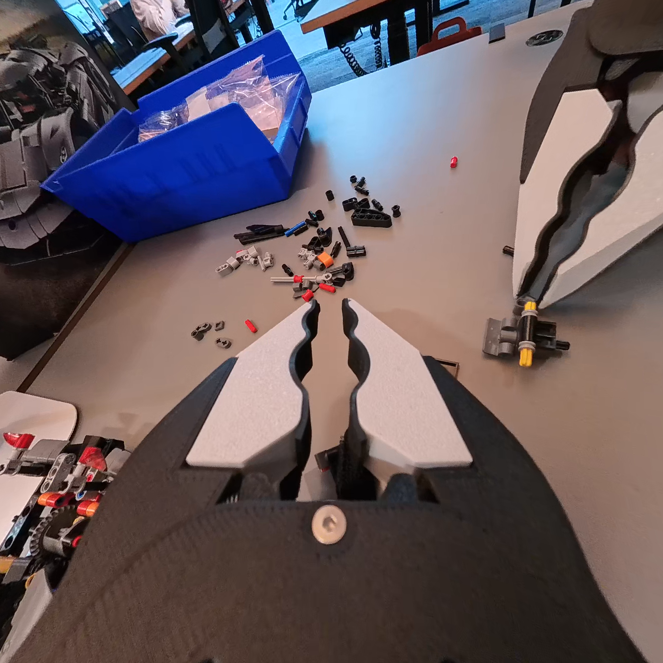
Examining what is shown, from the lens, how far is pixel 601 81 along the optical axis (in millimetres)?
130

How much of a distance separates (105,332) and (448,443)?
14.62 inches

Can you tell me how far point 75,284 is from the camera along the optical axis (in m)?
0.363

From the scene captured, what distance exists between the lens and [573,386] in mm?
142

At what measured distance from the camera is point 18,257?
0.313 m

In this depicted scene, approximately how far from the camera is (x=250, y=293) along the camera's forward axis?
26.3cm

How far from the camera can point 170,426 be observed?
0.071 metres

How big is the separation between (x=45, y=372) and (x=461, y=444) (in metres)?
0.422

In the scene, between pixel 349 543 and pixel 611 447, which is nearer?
pixel 349 543

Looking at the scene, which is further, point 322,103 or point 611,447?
point 322,103

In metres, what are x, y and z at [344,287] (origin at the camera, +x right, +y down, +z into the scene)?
(0.011, -0.037, 0.229)

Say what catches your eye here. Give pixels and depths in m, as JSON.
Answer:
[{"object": "blue bin", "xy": [180, 172], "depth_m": 0.301}]

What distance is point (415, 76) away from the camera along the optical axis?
389 mm

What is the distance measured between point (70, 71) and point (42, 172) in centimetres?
15.8

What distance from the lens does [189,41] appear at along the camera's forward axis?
1.829m

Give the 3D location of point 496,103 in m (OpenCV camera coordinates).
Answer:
(0.173, -0.239, 0.292)

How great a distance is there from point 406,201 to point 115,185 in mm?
326

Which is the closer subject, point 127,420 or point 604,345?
point 604,345
